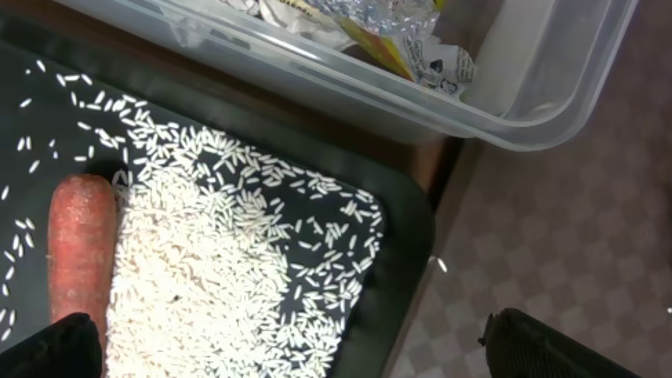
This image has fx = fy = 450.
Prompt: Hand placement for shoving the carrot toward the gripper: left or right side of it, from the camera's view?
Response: left

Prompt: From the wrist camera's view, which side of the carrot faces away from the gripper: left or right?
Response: left

